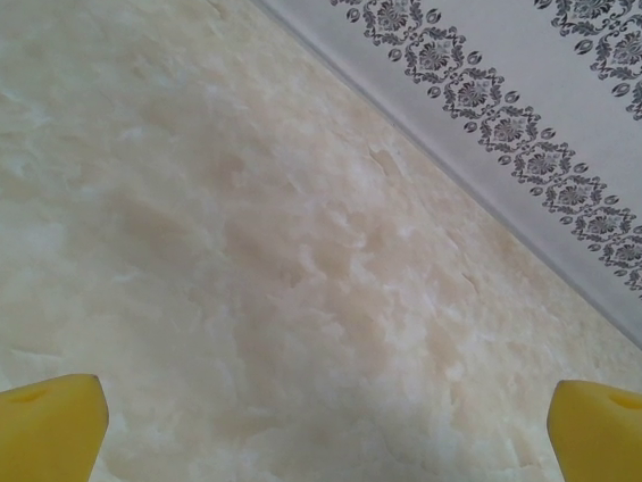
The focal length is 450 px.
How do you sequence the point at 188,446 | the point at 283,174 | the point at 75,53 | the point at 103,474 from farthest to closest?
the point at 283,174 → the point at 75,53 → the point at 188,446 → the point at 103,474

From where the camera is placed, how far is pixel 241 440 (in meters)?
0.275

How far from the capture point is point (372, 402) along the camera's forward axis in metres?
0.339

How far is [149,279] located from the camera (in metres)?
0.282

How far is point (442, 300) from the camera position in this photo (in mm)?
430

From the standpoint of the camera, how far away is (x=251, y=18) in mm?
433

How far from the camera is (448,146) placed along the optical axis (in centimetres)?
53.5

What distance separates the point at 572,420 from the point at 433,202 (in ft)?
1.365

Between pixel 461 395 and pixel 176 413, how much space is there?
0.252m

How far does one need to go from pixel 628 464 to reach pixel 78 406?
94 mm

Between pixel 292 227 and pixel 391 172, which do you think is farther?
pixel 391 172

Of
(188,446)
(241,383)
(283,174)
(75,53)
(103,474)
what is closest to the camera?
(103,474)

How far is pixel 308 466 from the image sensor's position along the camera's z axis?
0.961 ft

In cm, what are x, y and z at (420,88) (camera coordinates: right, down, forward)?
(11.1, -17.0, 49.3)

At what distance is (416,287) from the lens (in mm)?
417

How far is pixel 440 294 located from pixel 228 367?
227 millimetres

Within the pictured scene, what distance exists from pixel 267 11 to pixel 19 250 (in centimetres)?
34.0

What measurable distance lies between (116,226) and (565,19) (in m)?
0.418

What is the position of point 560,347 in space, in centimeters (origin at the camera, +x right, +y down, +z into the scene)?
(27.9, 12.4, 51.6)

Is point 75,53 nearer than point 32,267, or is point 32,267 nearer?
point 32,267

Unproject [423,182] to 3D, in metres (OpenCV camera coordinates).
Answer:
(0.112, -0.064, 0.486)

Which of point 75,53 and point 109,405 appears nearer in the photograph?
point 109,405

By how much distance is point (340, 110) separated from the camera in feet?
1.492
